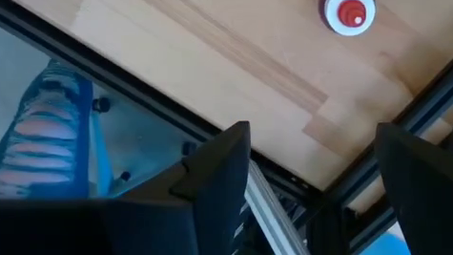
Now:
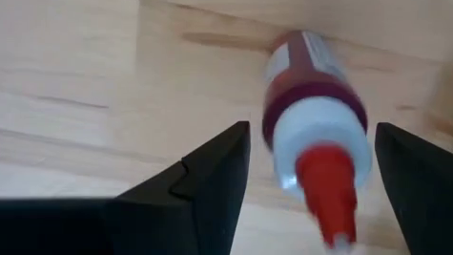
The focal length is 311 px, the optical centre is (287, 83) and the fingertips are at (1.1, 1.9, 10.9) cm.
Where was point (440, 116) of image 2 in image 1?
[402, 70]
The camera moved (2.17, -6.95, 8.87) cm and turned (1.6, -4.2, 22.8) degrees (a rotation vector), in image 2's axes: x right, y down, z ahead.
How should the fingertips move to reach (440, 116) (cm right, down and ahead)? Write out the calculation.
In image 1: (402, 70)
Lens distortion: small
Corrected for the turn = (402, 70) rotated by (-1.6, 4.2, -22.8) degrees = (415, 29)
Shift in y = 29 - 116 = -87 px
Pixels from centre = 29 - 83 = -54 px
Depth = (focal length * move down - pixels from centre * move ahead) / shift = (311 * (-6.95) - (-54) * 8.87) / (-87) = (-2161.45 - (-478.98)) / (-87) = -1682.47 / (-87) = 19.3 cm
Right of the camera = (x - centre x) * depth / focal length = (440 - 287) * 19.3 / 311 = 9.5 cm
Down from the camera = (y - centre y) * depth / focal length = (116 - 83) * 19.3 / 311 = 2.0 cm
From the fingertips = (right, down, depth) - fingertips = (9.5, 2.0, 19.3) - (1.1, 1.9, 10.9) = (8.4, 0.1, 8.4) cm
Would closing now pinch that exact spot? no
